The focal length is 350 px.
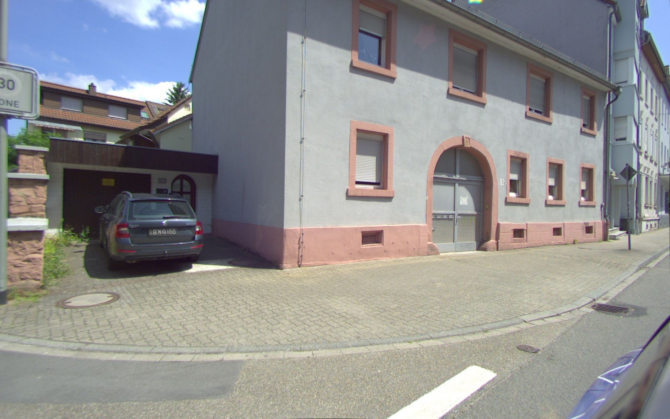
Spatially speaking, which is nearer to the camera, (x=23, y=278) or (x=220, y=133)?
(x=23, y=278)

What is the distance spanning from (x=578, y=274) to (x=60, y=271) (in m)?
10.7

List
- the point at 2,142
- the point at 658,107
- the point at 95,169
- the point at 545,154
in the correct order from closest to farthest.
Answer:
1. the point at 95,169
2. the point at 545,154
3. the point at 2,142
4. the point at 658,107

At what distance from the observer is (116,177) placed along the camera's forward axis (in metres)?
10.6

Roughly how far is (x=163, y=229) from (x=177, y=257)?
2.15 feet

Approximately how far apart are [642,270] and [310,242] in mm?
8439

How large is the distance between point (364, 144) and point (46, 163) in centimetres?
857

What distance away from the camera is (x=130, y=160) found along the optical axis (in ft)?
33.0

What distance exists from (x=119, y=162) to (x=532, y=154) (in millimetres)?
13547

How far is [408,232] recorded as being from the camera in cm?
923

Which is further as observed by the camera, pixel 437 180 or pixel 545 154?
pixel 545 154

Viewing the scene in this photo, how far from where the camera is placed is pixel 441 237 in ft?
34.2

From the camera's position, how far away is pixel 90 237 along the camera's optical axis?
9661 millimetres

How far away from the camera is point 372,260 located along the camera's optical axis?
8469 mm

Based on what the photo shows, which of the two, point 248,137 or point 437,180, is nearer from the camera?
point 248,137

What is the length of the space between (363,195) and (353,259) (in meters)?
1.54

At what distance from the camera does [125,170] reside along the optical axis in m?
10.6

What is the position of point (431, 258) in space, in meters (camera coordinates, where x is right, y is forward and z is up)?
(2.63, 9.01, -1.32)

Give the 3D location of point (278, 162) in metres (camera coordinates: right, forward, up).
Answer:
(-1.16, 7.68, 0.91)

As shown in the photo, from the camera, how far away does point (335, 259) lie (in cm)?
803

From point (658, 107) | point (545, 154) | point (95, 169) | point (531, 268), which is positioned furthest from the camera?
point (658, 107)

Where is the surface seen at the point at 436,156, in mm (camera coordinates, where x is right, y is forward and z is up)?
(3021, 9859, 1339)

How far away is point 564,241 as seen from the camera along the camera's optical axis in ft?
43.9
